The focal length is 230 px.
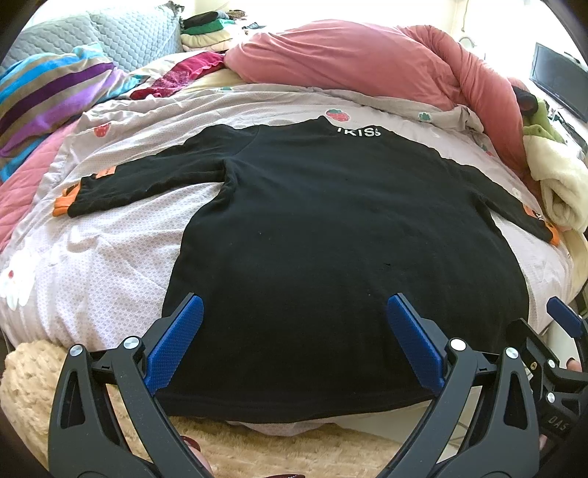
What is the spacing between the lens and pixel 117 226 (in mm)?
209

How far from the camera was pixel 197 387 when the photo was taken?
0.123 m

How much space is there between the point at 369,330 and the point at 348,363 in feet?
0.103

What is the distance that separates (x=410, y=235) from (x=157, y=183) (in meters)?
0.315

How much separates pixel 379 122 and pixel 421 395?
1.753 feet

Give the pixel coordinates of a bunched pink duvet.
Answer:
(367, 55)

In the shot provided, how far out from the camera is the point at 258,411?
0.405 feet

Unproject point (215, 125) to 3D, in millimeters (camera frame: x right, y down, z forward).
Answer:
(-134, -186, 340)

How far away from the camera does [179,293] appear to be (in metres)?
0.155

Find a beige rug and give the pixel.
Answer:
[33,396]

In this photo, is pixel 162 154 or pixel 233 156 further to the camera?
pixel 162 154

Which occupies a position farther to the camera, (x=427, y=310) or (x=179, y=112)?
(x=179, y=112)

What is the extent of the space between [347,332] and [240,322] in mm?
79

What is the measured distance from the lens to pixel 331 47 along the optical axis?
1.491 ft

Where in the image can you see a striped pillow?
[48, 96]

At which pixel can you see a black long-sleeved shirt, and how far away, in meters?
(330, 228), 0.220 meters

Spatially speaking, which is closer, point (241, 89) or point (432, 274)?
point (432, 274)

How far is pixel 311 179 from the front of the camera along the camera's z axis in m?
0.280

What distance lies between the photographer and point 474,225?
254mm

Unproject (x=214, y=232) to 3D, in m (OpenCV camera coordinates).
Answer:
(-0.069, -0.002, 0.191)

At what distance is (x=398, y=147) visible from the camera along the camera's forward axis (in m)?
0.374
